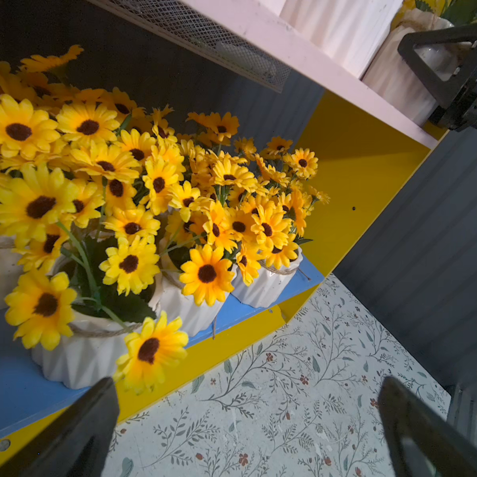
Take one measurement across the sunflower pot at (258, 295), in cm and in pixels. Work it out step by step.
Physical span ≈ 9.0 cm
Edges: (236, 297), (298, 268)
Apparent span = sqrt((298 - 236)^2 + (297 - 268)^2) = 68 px
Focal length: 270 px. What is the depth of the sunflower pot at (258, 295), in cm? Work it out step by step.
Distance = focal length * physical span / apparent span = 270 * 9.0 / 68 = 35.7 cm
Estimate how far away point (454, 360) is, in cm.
70.0
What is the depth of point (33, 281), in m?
0.135
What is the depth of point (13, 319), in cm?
13.2
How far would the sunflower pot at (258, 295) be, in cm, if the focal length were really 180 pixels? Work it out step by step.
Distance = focal length * physical span / apparent span = 180 * 9.0 / 68 = 23.8 cm
